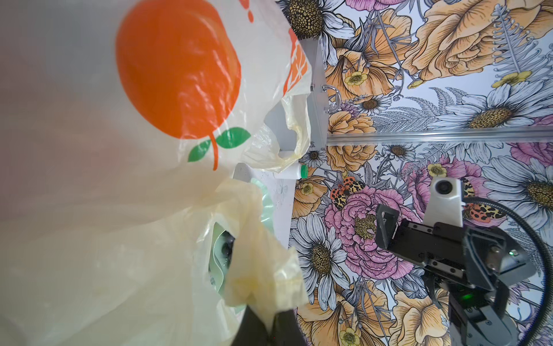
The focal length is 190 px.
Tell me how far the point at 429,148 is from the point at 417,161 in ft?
0.229

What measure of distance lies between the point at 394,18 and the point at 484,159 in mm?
655

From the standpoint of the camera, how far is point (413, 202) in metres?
0.768

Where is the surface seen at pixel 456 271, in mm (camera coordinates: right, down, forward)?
(259, 136, 269)

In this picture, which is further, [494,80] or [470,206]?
[470,206]

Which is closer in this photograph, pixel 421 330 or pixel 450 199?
pixel 450 199

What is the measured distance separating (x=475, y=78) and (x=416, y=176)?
36.0 centimetres

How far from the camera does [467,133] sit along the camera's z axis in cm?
76.0

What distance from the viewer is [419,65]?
55.6cm

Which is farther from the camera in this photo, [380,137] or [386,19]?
[380,137]

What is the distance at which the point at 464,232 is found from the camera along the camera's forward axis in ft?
0.751

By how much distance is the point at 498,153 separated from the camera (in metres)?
0.721

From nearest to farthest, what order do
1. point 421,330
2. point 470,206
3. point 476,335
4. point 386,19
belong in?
point 476,335, point 386,19, point 421,330, point 470,206

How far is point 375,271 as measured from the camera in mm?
738

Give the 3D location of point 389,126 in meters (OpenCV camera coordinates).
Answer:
(0.512, -0.160, 0.825)

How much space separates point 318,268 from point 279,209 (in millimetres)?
319

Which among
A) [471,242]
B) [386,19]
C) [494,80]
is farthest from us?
[494,80]

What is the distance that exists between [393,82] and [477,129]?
43.8cm

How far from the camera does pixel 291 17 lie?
19.27 inches

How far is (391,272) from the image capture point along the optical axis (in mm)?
720

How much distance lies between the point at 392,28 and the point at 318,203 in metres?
0.643

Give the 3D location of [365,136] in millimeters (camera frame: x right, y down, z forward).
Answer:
(444, -130, 902)

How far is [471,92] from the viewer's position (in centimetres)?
60.9
